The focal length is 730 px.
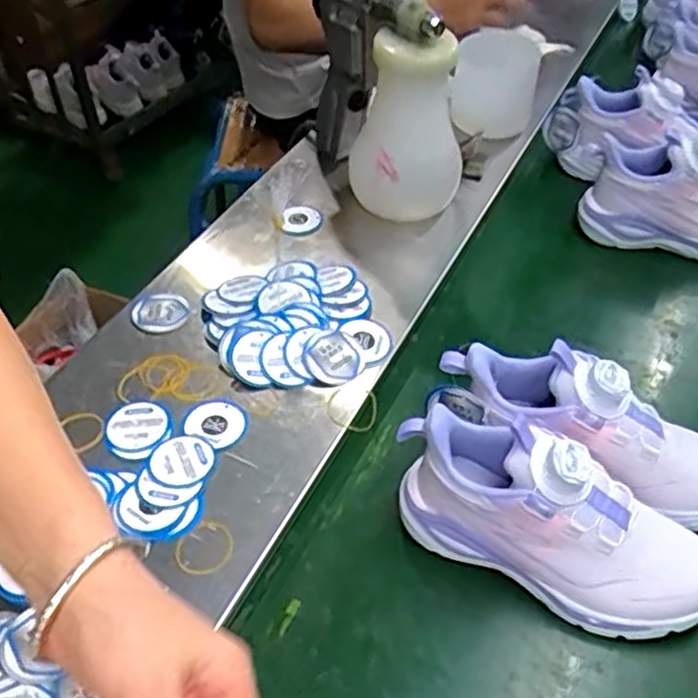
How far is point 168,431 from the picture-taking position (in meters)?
0.55

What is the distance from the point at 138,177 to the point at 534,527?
1.82 metres

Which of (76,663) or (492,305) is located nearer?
(76,663)

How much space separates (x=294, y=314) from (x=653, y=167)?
378 millimetres

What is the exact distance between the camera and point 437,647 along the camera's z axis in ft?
1.51

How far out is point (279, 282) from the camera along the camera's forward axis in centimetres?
66.3

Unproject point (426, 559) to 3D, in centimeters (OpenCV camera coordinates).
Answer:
(5.5, 14.9, 51.1)

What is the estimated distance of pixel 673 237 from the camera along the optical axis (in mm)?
703

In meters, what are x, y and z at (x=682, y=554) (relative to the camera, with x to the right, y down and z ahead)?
(0.210, 0.129, 0.453)

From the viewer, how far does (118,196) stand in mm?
2031

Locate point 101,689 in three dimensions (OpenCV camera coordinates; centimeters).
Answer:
(-9.9, 13.6, 28.7)

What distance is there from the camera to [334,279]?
2.177 ft

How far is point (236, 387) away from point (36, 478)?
0.860 ft

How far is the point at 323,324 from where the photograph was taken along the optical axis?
0.62 meters

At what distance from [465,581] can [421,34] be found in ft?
1.46

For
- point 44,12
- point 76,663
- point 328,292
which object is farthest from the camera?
point 44,12

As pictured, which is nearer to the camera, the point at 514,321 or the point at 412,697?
the point at 412,697

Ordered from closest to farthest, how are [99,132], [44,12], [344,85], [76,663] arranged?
[76,663]
[344,85]
[44,12]
[99,132]

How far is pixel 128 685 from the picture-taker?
283 millimetres

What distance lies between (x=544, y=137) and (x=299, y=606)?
589 mm

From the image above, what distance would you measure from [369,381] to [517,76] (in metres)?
0.44

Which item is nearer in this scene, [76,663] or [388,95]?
[76,663]

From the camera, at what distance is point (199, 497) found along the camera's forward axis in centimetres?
50.8
